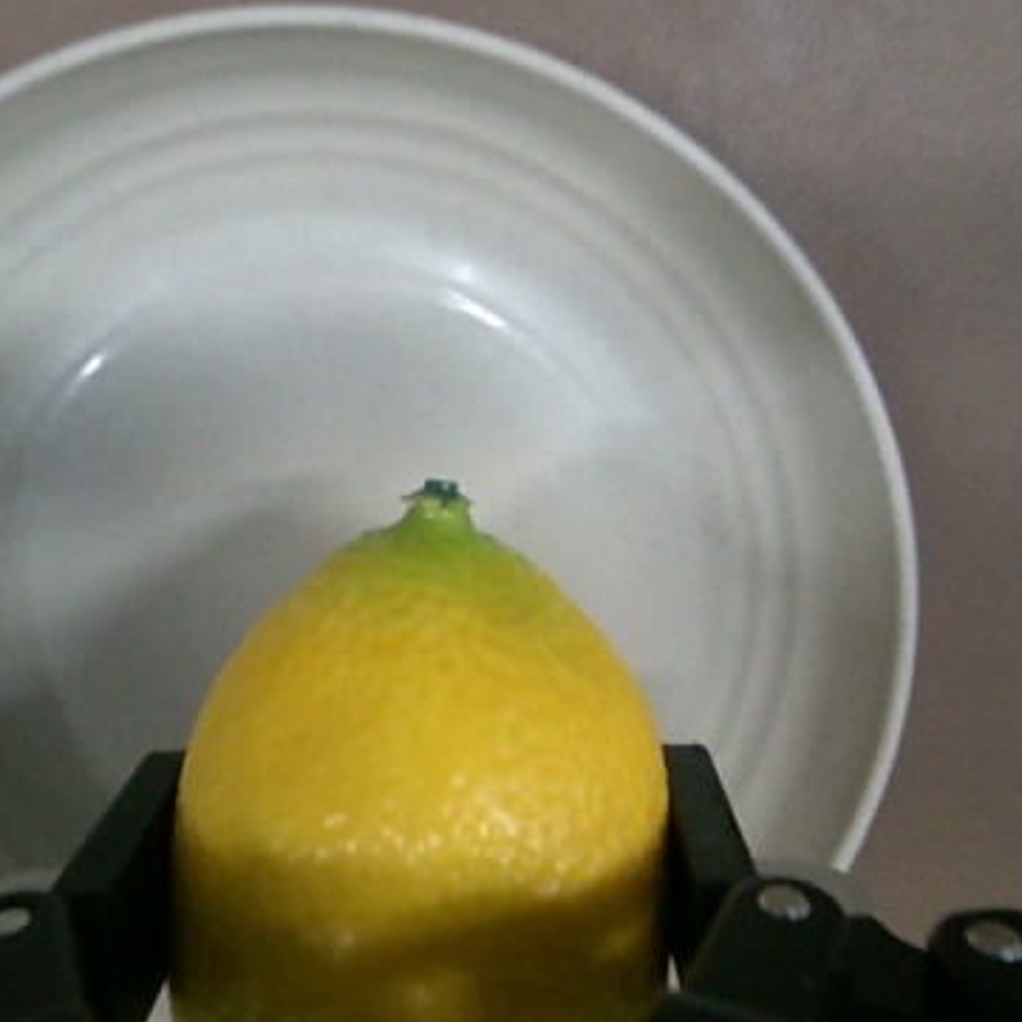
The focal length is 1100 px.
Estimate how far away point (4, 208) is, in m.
0.16
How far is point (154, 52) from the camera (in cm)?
15.6
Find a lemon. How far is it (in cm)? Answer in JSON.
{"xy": [426, 791], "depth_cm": 11.1}
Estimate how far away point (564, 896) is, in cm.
11.1
